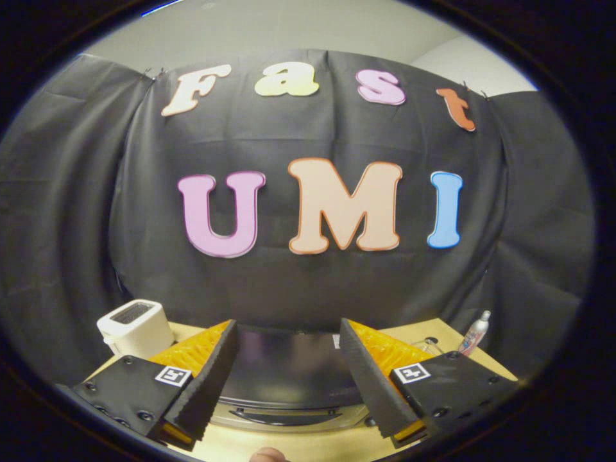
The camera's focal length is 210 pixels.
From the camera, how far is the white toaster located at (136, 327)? Around 29 cm
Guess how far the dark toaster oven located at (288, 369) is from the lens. Around 38 cm
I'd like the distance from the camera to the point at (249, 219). Around 58 cm
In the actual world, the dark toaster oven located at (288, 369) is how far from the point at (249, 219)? Around 47 cm
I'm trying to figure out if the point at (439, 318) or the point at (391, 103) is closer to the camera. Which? The point at (391, 103)
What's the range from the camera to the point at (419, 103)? Around 58 cm
